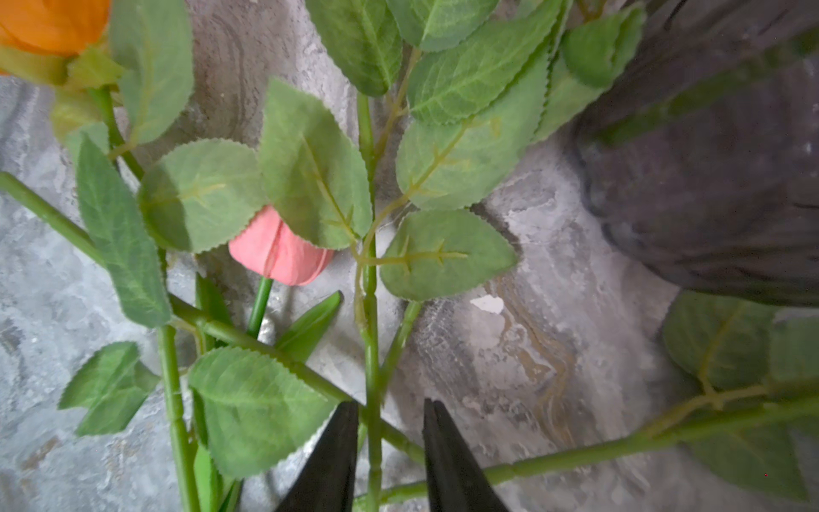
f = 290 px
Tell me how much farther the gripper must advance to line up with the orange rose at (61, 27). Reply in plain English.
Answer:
Looking down the gripper's axis, the fingertips are behind the orange rose at (61, 27) by 4.8cm.
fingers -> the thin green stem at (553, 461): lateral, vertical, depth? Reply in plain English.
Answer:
Using the gripper's own axes, the move from the fingertips to the thin green stem at (553, 461) is 6.1cm right, 2.9cm down and 0.3cm forward.
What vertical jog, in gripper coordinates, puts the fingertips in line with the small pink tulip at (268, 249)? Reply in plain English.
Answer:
For the arm to point straight at the small pink tulip at (268, 249), its up/down shift in gripper coordinates is 4.8cm up.
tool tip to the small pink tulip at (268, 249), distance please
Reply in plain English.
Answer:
From the fingertips, the distance to the small pink tulip at (268, 249) comes to 6.5cm.
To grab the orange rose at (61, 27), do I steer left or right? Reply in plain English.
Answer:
Relative to the gripper, the orange rose at (61, 27) is on the left.
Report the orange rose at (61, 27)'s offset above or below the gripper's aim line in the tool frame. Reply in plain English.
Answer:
Viewed through the wrist-mounted camera, the orange rose at (61, 27) is displaced vertically from the gripper's boresight by 10.7cm up.
